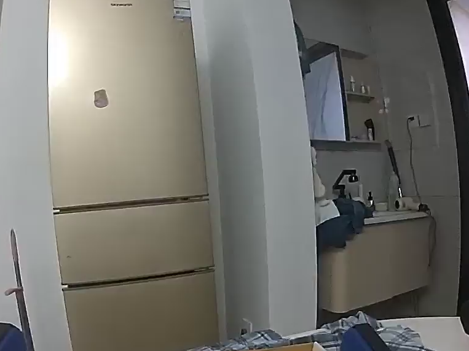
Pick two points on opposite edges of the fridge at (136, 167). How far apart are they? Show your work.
Actual span ≈ 51.8 cm
Endpoints: (51, 175), (205, 162)
Span in the image = √((205 − 51)² + (175 − 162)²) = 155 px
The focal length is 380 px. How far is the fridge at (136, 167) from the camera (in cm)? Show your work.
Depth = focal length × actual span / span in the image = 380 × 51.8 / 155 = 127.0 cm
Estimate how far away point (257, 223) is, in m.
1.532
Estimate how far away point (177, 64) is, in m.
1.256
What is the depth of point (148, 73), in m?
1.228
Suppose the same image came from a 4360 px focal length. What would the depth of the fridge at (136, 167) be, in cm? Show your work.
Depth = focal length × actual span / span in the image = 4360 × 51.8 / 155 = 1457.1 cm
